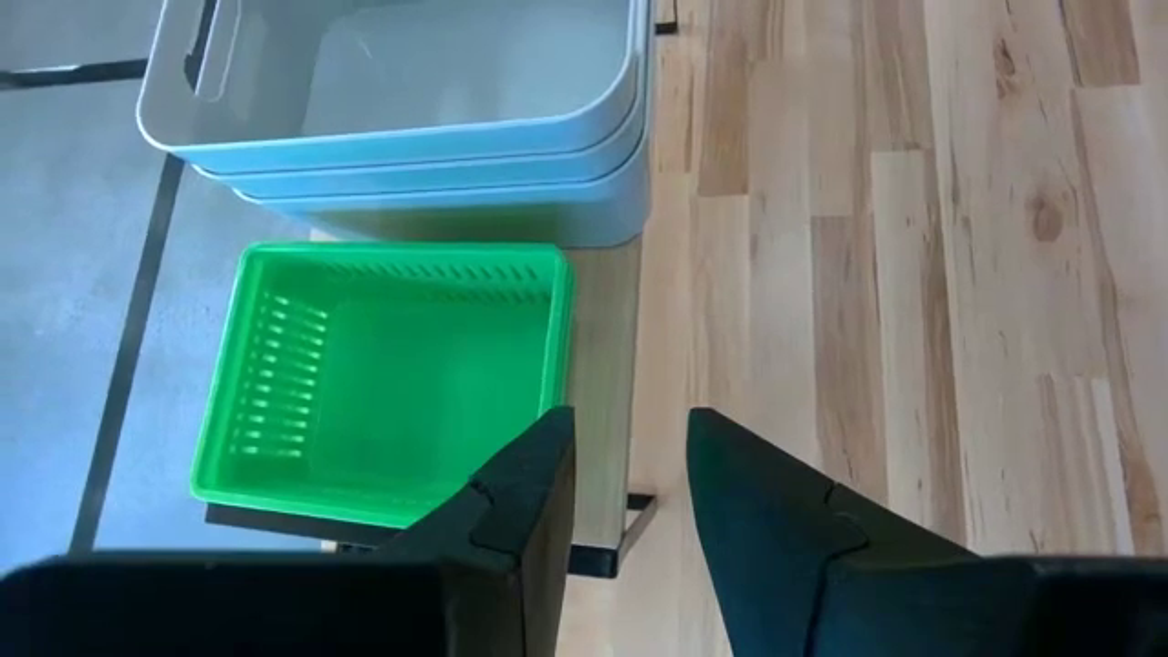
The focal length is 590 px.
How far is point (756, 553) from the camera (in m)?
0.075
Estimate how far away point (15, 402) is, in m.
1.608
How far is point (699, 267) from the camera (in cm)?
44.8
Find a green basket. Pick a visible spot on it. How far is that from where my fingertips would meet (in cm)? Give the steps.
Where the fingertips would meet: at (643, 437), depth ≈ 11.0 cm
Green basket: at (391, 371), depth ≈ 31.1 cm
Ahead = object depth - fingertip depth = 31.1 - 11.0 = 20.1 cm
Right of the fingertips ≈ -11.4 cm
Down from the fingertips ≈ 0.1 cm
Distance = √(ahead² + right² + down²) = √(20.1² + (-11.4)² + 0.1²) = 23.1 cm
